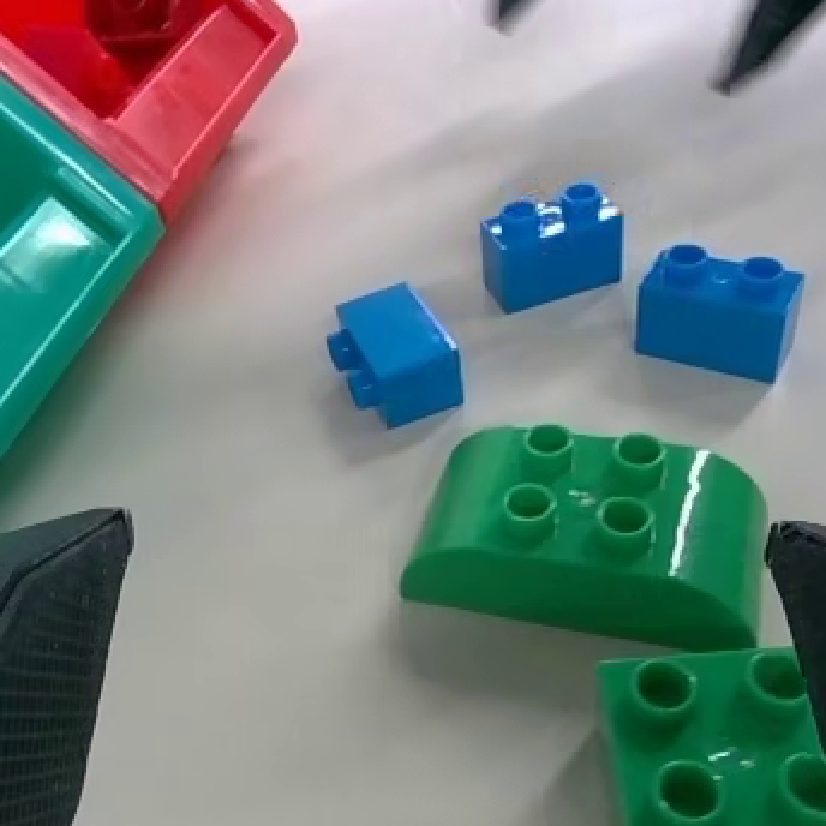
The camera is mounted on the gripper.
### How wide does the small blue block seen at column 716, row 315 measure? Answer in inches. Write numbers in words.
one inch

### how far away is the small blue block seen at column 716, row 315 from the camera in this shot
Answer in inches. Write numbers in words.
eight inches

